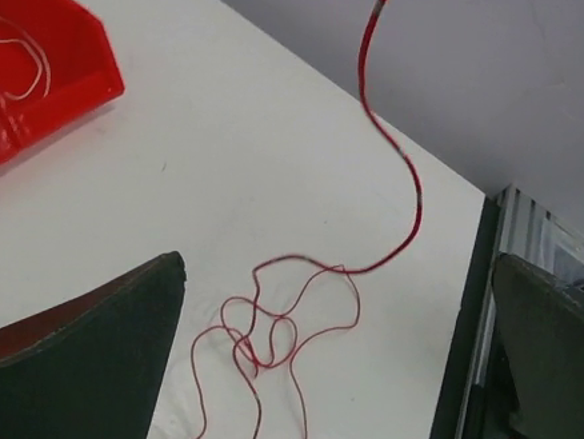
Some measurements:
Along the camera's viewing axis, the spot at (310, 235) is 21.5 in out.
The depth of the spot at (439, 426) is 19.3 in.
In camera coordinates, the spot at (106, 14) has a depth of 23.3 in.
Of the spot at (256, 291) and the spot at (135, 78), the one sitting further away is the spot at (135, 78).
